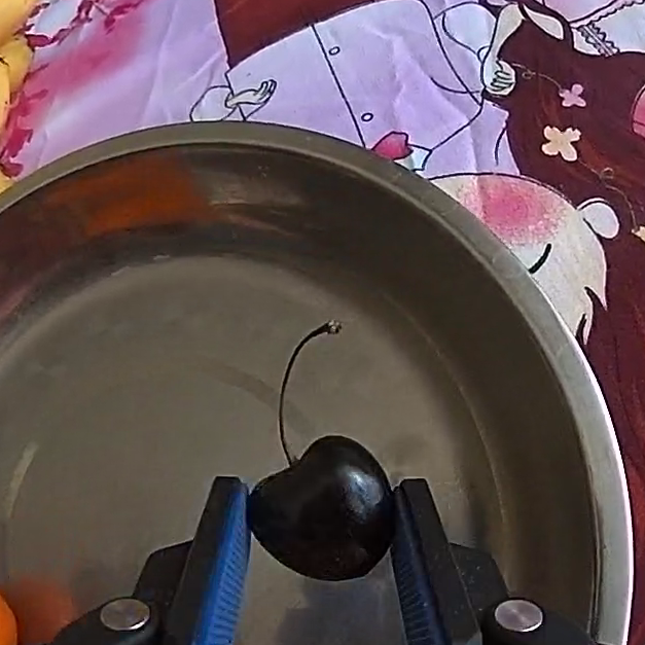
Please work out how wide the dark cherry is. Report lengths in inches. 1.0
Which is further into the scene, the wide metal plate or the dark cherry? wide metal plate
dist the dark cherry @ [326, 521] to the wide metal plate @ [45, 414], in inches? 4.7
